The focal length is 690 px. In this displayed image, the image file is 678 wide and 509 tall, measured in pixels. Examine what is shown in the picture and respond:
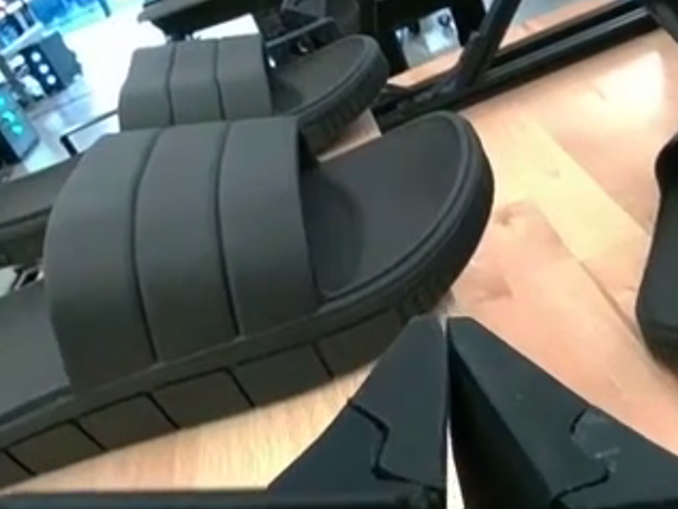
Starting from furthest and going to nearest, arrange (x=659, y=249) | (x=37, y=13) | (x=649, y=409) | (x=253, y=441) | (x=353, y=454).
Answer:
(x=37, y=13)
(x=659, y=249)
(x=649, y=409)
(x=253, y=441)
(x=353, y=454)

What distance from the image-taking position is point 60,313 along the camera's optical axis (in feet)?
0.654

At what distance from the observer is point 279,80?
0.378 m

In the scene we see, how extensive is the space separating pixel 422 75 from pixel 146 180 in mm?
614

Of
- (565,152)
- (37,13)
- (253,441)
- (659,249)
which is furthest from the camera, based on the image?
(37,13)

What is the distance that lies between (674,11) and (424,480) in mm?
453

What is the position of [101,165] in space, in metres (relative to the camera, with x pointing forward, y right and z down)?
(0.228, -0.077, -0.029)

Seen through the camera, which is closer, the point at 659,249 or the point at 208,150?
the point at 208,150

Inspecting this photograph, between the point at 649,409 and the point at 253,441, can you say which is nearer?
the point at 253,441

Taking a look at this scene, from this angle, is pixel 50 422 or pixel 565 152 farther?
pixel 565 152

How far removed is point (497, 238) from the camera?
0.494 metres

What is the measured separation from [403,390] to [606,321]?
34.1 centimetres

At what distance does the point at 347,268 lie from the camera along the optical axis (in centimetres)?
21.2

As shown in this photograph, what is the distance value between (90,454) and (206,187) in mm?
92

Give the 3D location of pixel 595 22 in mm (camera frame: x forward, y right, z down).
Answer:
(713, 274, -248)

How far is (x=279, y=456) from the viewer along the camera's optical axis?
19.7 cm

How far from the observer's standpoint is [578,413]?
0.072 m

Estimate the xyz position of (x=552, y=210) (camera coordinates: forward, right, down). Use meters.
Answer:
(0.494, 0.155, -0.032)

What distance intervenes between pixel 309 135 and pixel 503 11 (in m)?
0.406

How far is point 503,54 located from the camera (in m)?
0.725

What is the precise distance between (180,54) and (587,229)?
0.284 metres

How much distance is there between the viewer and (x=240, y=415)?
0.705 feet

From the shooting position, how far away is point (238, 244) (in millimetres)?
199
